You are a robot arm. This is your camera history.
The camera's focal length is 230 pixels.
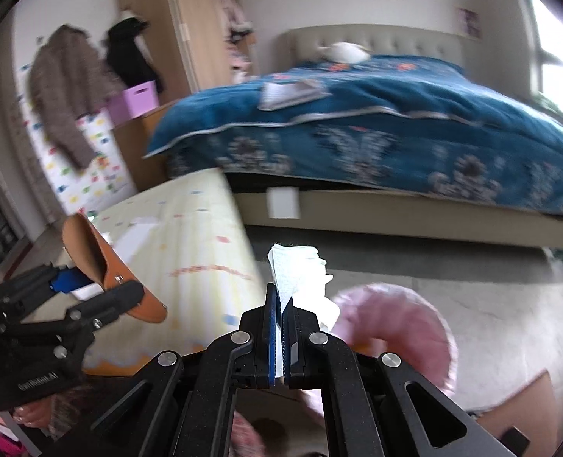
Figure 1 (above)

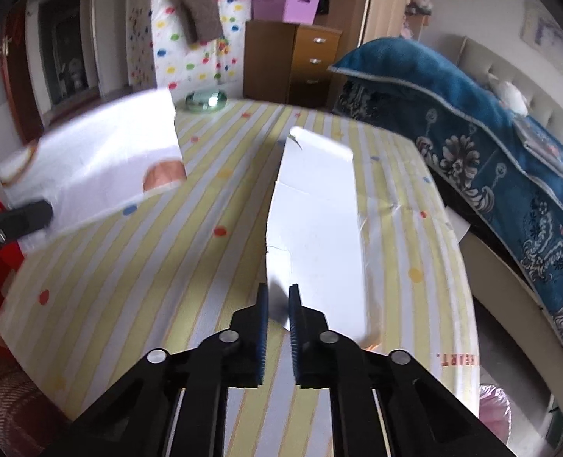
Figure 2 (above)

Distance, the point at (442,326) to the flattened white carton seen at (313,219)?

135 millimeters.

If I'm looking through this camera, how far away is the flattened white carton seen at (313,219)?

176 millimeters.

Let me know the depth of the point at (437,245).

190 millimeters.

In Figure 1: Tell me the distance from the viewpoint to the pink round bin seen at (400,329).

393 millimeters.

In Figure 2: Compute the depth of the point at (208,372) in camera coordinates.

56 millimeters.

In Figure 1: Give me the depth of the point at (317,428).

400 millimeters.

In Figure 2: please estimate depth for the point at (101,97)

1740 millimeters.

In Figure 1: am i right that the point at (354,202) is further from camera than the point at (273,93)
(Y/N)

Y.

